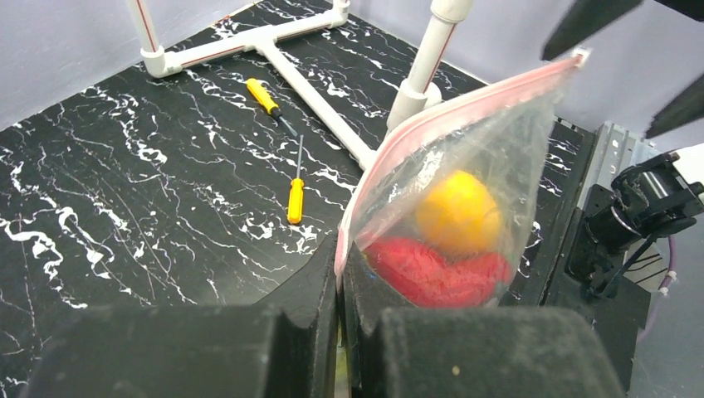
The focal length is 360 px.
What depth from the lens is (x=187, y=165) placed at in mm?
505

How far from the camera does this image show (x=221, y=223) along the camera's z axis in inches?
18.24

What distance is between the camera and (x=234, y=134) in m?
0.55

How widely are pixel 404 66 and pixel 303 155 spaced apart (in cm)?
31.7

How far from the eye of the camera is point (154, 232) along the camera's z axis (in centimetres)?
44.3

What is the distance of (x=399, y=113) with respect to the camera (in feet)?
1.36

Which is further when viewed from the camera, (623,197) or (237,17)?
(237,17)

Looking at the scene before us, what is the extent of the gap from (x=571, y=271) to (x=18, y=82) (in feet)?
2.64

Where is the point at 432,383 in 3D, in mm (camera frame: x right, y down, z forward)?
(7, 15, 29)

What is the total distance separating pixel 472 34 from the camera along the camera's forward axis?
72.8 centimetres

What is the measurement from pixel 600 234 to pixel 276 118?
0.51 m

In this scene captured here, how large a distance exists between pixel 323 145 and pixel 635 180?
0.42m

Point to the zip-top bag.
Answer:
(515,158)

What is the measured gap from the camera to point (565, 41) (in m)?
0.22

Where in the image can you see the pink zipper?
(465, 103)

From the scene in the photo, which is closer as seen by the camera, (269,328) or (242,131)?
(269,328)

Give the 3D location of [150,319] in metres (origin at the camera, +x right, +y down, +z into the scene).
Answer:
(-0.018, 0.011, 0.033)

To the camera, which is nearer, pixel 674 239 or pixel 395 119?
pixel 395 119

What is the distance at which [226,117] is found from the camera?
568mm
